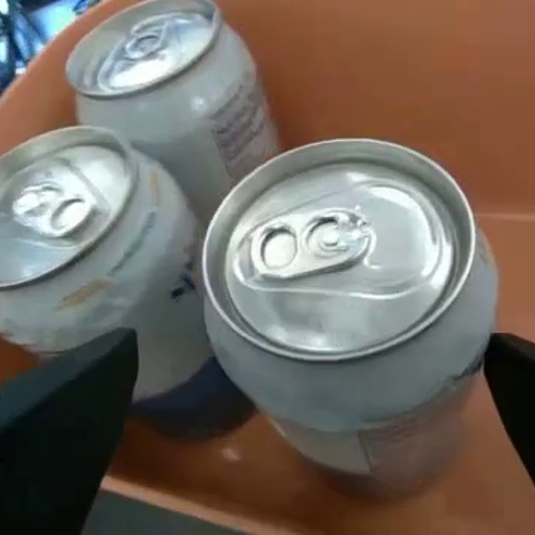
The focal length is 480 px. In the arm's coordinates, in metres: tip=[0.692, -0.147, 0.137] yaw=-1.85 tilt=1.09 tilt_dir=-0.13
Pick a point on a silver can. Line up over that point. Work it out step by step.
Silver can: pixel (344, 303)
Spot straight below the gripper: (315, 355)
Error right in the picture: about 0.009 m
Error up in the picture: about 0.001 m
Picture right, in the arm's axes = (cos(yaw), sin(yaw)) = (cos(-1.85), sin(-1.85)) = (-0.276, -0.961)
Picture up, in the arm's axes = (-sin(yaw), cos(yaw)) = (0.961, -0.276)
Move = error right * picture right + error up * picture up = 0.009 * (-0.276, -0.961) + 0.001 * (0.961, -0.276) = (-0.002, -0.009) m
Target = tip + move = (0.692, -0.147) + (-0.002, -0.009) = (0.690, -0.156) m
Length of the move = sqrt((-0.002)^2 + (-0.009)^2) = 0.009 m
Lined up already (within 0.02 m)? 0.009 < 0.02, so yes
